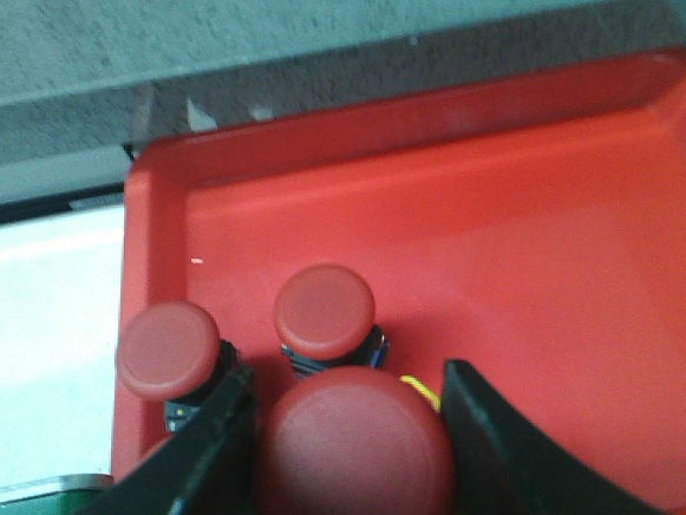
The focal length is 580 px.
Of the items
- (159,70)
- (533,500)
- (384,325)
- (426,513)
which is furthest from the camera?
(384,325)

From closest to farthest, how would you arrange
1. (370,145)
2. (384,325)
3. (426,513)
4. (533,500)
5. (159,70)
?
(533,500)
(426,513)
(159,70)
(384,325)
(370,145)

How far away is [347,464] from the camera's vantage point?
0.094 meters

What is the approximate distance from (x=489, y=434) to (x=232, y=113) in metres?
0.238

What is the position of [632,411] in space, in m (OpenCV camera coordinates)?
(0.127, 0.067, 0.257)

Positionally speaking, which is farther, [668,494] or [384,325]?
[384,325]

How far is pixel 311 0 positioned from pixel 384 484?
249 millimetres

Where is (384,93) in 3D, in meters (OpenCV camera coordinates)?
(0.021, -0.082, 0.292)

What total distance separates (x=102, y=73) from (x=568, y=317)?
9.72 inches

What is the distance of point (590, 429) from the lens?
0.255 m

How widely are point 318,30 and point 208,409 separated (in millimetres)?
219

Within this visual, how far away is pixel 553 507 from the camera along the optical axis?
67 millimetres

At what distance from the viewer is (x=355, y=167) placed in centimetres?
34.1

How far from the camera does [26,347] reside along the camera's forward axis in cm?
30.6

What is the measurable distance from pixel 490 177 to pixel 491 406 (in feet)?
0.831

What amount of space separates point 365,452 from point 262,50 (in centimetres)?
21.7

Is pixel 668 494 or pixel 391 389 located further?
pixel 668 494

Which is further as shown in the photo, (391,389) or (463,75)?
(463,75)

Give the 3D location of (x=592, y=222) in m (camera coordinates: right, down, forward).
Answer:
(0.131, -0.018, 0.308)

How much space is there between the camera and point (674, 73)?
12.66 inches

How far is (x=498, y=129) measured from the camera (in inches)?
13.40

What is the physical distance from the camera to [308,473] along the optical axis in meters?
0.094

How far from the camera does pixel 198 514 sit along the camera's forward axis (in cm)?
7.4
